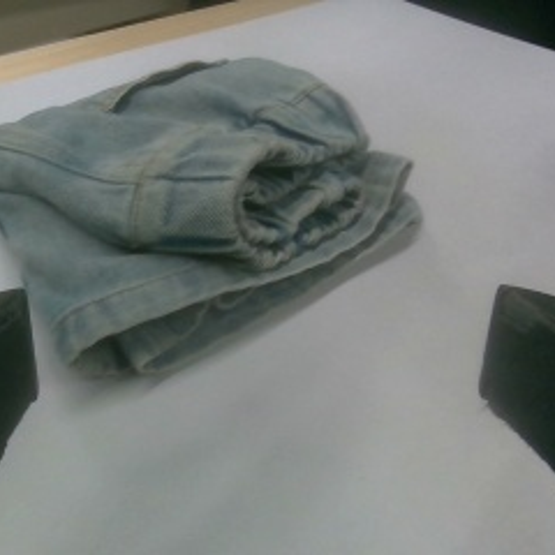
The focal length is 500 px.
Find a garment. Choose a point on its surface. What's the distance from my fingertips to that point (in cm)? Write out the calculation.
Where the fingertips would meet: pixel (251, 311), depth ≈ 11.4 cm
Garment: pixel (186, 193), depth ≈ 19.5 cm
Forward = object depth - fingertip depth = 19.5 - 11.4 = 8.1 cm
Right of the fingertips ≈ -1.8 cm
Down from the fingertips ≈ -4.0 cm
Distance = sqrt(forward^2 + right^2 + down^2) = sqrt(8.1^2 + (-1.8)^2 + (-4.0)^2) = 9.2 cm
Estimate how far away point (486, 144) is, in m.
0.341
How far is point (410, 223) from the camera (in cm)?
26.7
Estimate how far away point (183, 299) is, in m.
0.192
